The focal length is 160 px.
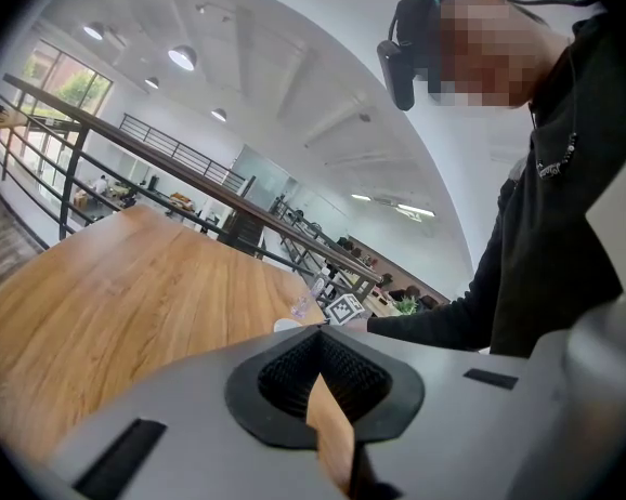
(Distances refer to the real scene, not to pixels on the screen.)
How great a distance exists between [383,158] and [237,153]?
4312 millimetres

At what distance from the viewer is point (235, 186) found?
499.8 cm

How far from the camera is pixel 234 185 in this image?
4.945 m

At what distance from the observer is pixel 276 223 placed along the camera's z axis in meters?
0.896

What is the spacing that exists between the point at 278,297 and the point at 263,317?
0.165 meters

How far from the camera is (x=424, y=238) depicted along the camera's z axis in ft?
12.090

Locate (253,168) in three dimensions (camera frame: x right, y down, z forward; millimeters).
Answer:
(-2164, -2961, 5411)

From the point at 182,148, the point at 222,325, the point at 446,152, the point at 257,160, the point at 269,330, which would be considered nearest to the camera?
the point at 222,325

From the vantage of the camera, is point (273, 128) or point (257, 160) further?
point (257, 160)

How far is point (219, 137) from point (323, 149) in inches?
127.27

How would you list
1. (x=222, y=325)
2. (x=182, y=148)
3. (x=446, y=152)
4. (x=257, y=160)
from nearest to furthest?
1. (x=222, y=325)
2. (x=446, y=152)
3. (x=182, y=148)
4. (x=257, y=160)

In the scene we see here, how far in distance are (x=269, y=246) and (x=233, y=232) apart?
3.063 meters

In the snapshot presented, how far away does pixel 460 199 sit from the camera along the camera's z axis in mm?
1210

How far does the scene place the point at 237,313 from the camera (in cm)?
47.9

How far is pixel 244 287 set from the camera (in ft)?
2.009

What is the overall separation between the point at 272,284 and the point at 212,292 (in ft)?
1.006

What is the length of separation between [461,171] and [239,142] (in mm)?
5612

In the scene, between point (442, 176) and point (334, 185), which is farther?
point (334, 185)

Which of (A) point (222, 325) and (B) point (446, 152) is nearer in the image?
(A) point (222, 325)

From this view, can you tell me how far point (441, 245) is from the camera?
327.6 cm

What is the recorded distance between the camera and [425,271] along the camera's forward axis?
11.120ft

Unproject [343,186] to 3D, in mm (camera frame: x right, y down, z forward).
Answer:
(1135, -2357, 5760)

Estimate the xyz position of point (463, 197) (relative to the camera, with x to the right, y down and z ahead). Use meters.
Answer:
(1.472, -0.512, 1.214)
